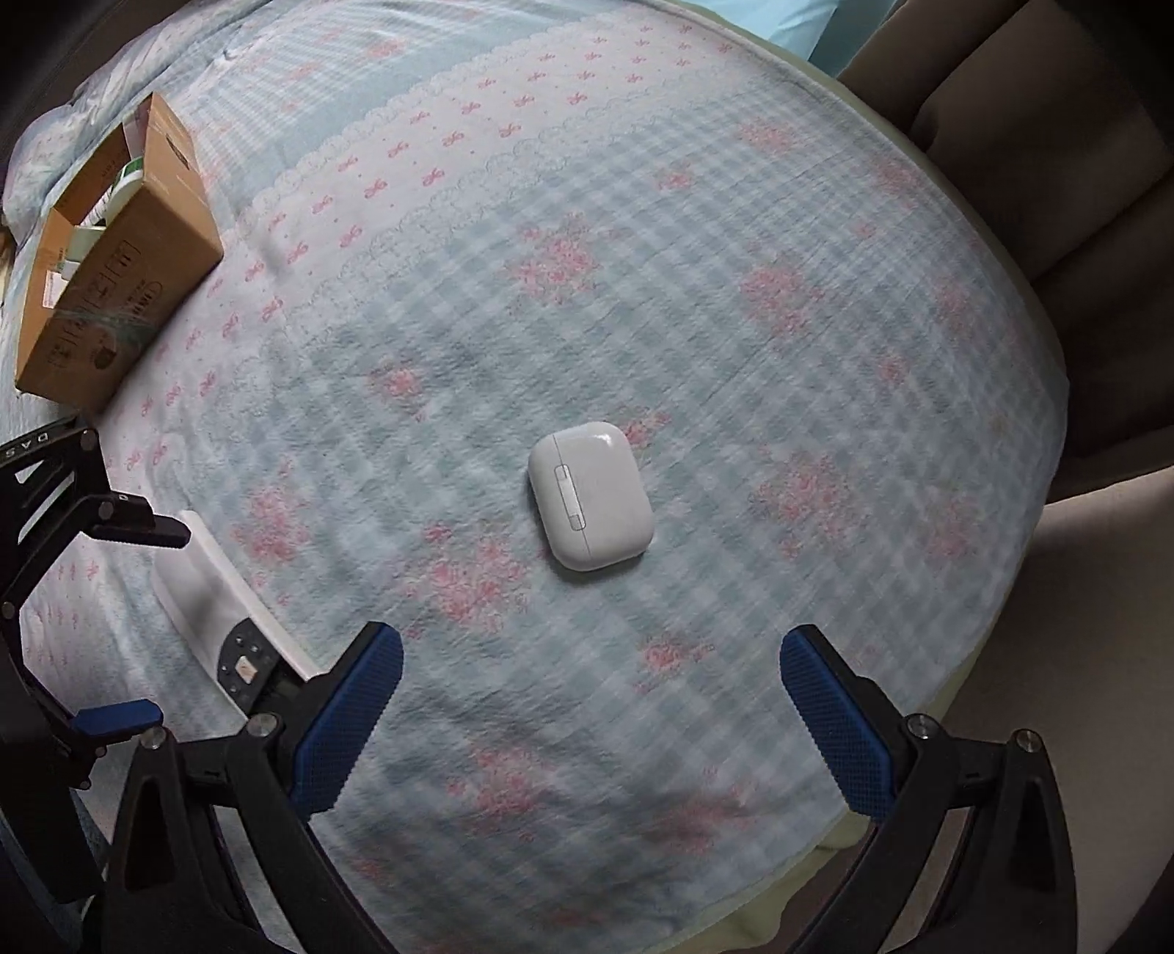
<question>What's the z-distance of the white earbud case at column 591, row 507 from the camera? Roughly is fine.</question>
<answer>18 centimeters.</answer>
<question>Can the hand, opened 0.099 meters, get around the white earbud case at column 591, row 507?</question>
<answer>yes</answer>
